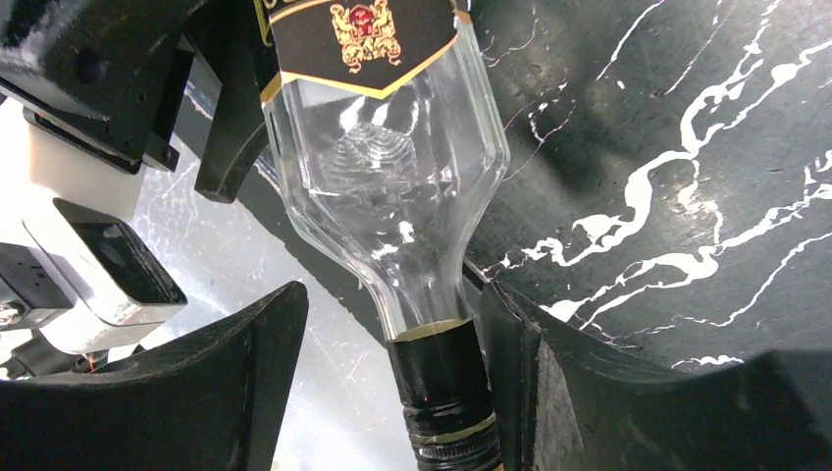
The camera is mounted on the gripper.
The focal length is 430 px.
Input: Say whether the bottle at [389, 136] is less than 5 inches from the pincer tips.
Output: yes
